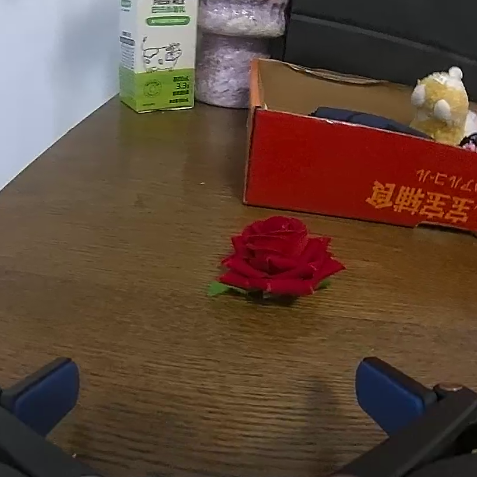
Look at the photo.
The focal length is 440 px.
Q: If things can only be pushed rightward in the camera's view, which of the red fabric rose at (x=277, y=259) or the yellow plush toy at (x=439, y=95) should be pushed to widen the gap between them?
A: The yellow plush toy
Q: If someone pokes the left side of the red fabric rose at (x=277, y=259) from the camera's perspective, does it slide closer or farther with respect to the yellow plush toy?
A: Closer
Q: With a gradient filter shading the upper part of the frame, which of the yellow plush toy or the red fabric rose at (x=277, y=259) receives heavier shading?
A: The yellow plush toy
